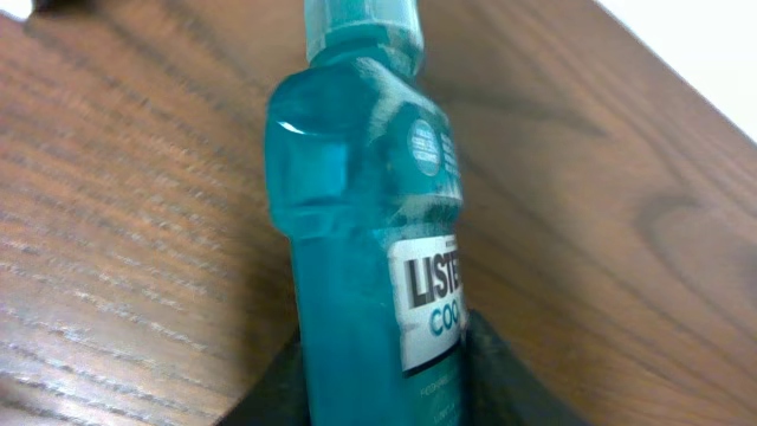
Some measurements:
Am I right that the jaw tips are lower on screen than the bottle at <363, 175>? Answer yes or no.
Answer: Yes
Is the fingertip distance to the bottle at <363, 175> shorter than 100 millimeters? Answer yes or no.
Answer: Yes
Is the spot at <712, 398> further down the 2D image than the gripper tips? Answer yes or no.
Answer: Yes
